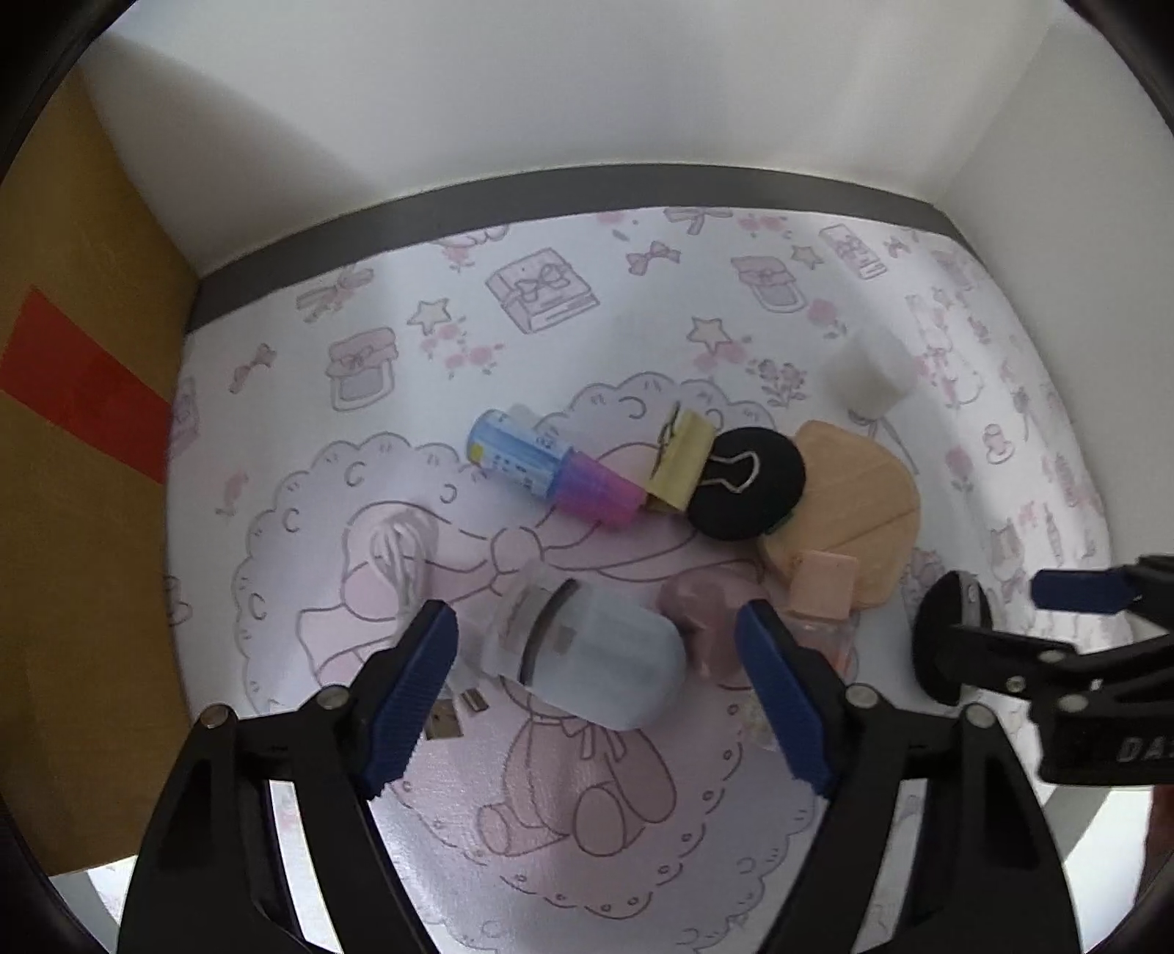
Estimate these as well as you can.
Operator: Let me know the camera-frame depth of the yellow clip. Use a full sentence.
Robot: From the viewpoint of this photo, the yellow clip is 5.6 inches away.
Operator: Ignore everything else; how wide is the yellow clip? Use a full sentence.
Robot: From the image, the width of the yellow clip is estimated at 0.6 inches.
